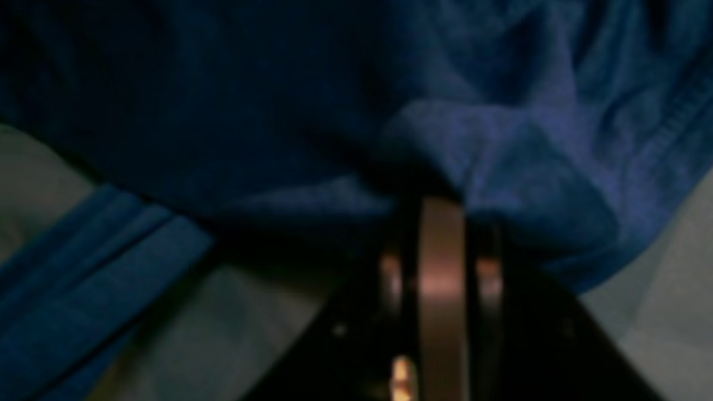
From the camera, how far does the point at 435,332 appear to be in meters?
0.092

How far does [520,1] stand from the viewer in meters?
0.192

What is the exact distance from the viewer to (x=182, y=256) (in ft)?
0.832

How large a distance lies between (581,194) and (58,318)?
22.1 centimetres

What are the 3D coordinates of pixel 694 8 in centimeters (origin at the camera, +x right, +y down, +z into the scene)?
(10.0, -5.7, 16.1)

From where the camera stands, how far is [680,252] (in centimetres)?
16.1

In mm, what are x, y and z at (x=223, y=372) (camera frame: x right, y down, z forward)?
(-53, 71, 239)

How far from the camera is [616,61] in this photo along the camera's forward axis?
167 millimetres

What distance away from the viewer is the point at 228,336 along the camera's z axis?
0.241m

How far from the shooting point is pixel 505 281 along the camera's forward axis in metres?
0.090

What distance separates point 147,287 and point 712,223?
218 millimetres

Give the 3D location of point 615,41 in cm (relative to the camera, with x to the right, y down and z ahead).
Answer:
(7.9, -4.8, 16.8)

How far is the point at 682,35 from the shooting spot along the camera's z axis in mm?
160

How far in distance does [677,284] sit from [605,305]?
2.3 centimetres

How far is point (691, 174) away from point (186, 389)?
211 mm

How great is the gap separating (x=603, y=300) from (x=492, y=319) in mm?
101

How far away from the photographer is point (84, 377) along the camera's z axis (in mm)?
258
